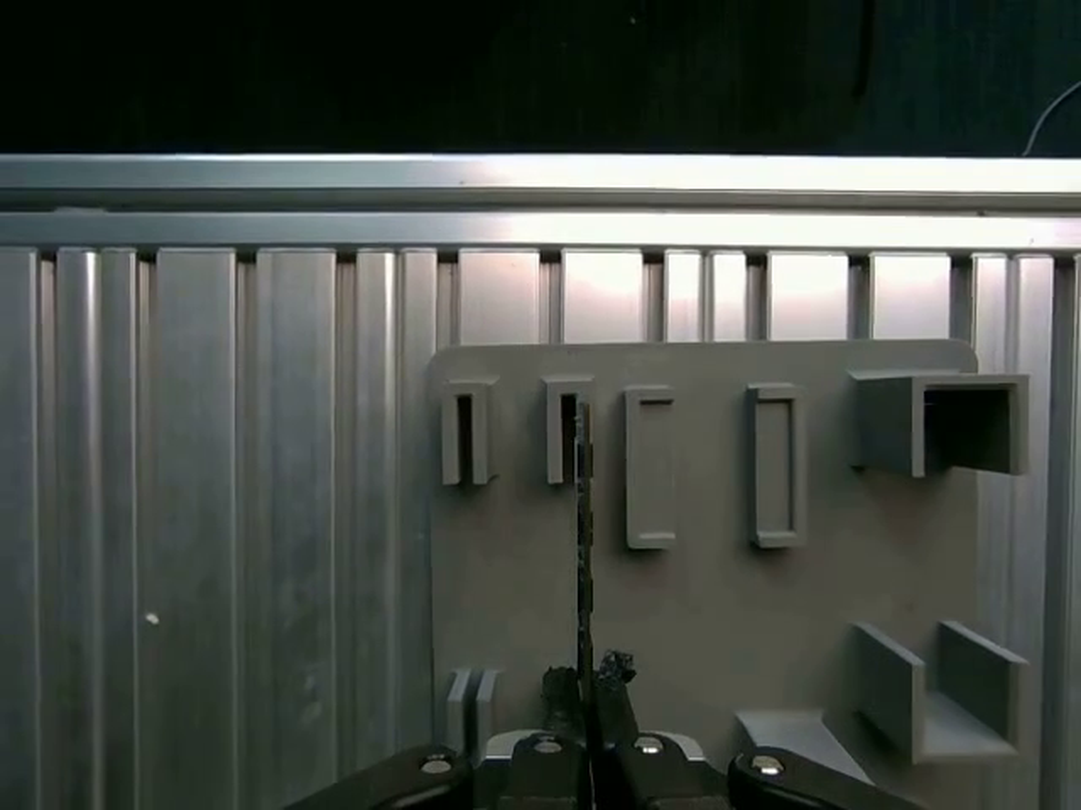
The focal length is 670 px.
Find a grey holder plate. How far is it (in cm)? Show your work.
Pixel: (749, 547)
Endpoints: (433, 574), (975, 574)
Apparent span = 975 - 433 = 542 px
Physical span ≈ 20.5 cm
Depth = focal length * physical span / apparent span = 670 * 20.5 / 542 = 25.3 cm
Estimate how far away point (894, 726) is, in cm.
22.5
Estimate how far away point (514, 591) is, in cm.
25.4
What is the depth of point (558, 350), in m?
0.251
